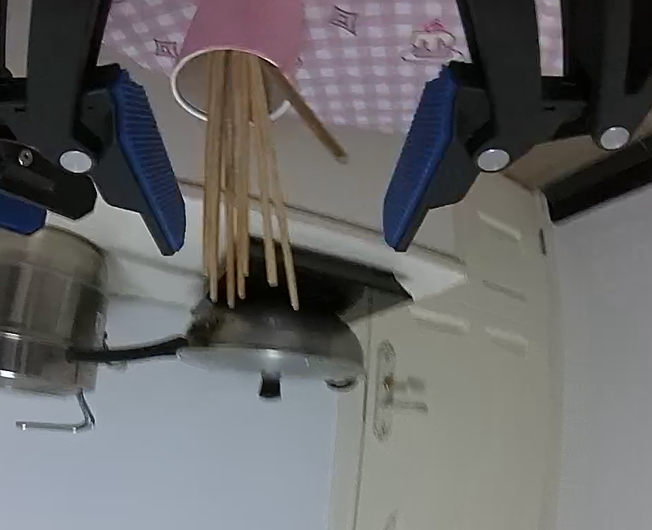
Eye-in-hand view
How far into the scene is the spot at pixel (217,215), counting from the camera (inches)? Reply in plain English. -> The distance from the camera to the spot at pixel (217,215) is 12.1 in.
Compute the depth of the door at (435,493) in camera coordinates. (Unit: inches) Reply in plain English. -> Relative to the camera, the door at (435,493) sits at a depth of 42.0 in.
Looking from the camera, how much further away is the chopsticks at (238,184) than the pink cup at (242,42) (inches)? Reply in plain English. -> The extra depth of the chopsticks at (238,184) over the pink cup at (242,42) is 2.8 in.
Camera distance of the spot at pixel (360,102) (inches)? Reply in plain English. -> The camera's distance to the spot at pixel (360,102) comes out to 16.5 in.
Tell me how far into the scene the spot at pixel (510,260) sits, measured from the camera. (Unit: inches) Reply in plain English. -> Looking through the camera, the spot at pixel (510,260) is about 58.7 in away.
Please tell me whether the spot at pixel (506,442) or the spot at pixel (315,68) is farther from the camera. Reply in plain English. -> Measured from the camera, the farther of the spot at pixel (506,442) and the spot at pixel (315,68) is the spot at pixel (506,442).
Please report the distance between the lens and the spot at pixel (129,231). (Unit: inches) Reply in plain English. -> Looking through the camera, the spot at pixel (129,231) is about 22.6 in away.
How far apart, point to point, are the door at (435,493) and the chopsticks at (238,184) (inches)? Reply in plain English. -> Between the door at (435,493) and the chopsticks at (238,184), the distance is 42.8 in.
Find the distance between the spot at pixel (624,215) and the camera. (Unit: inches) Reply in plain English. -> Measured from the camera, the spot at pixel (624,215) is 54.7 in away.
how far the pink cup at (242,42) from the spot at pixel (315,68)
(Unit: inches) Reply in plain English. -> The straight-line distance between the pink cup at (242,42) and the spot at pixel (315,68) is 6.2 in.
